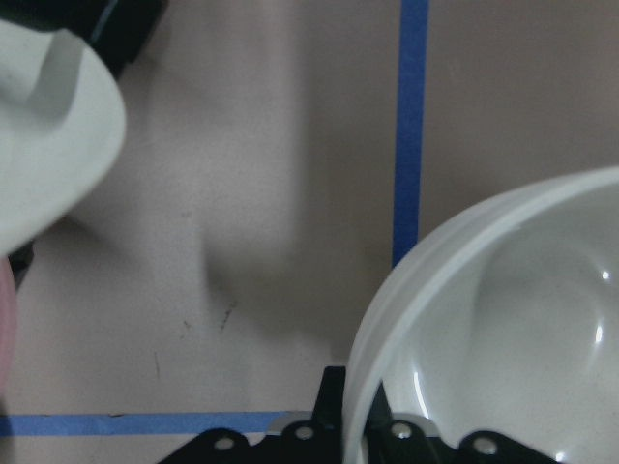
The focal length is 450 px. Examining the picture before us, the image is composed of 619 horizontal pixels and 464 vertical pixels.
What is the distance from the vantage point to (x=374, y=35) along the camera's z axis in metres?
0.161

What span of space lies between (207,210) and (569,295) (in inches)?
5.91

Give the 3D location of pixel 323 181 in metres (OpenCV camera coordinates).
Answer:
(0.004, -0.020, 0.171)

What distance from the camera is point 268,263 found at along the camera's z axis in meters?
0.177

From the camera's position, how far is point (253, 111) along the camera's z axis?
6.48 inches

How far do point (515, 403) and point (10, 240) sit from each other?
19.1 centimetres

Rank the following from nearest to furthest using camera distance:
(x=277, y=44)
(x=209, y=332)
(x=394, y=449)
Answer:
(x=394, y=449) → (x=277, y=44) → (x=209, y=332)

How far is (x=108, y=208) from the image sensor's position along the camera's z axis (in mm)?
170

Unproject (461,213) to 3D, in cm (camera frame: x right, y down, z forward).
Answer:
(5.7, -0.8, 17.2)

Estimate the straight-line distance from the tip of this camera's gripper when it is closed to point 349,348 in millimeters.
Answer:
27

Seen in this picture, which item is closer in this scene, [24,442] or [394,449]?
[394,449]

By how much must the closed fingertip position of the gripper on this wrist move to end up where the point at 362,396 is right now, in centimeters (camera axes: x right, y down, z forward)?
(0.2, -1.0, -3.1)

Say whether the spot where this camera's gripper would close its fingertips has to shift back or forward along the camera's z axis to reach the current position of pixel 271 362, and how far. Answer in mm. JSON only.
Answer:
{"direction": "forward", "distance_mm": 25}

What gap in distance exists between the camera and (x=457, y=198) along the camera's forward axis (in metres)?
0.174

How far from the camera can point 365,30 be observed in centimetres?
16.0

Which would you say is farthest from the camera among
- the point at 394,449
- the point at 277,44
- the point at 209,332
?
the point at 209,332

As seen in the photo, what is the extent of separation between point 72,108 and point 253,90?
0.065 m

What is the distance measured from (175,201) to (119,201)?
21 millimetres

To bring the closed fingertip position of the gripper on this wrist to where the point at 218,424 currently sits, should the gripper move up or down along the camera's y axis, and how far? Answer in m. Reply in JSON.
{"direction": "down", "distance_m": 0.023}

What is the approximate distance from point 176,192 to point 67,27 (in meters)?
0.063

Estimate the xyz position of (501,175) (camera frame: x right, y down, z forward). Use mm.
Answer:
(73, -23, 173)

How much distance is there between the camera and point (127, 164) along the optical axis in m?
0.167

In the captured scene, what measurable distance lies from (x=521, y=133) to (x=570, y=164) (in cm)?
2.3

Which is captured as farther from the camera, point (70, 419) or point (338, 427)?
point (70, 419)

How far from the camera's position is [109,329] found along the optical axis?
0.179 meters

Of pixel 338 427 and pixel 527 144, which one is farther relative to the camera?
pixel 527 144

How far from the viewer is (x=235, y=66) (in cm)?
16.1
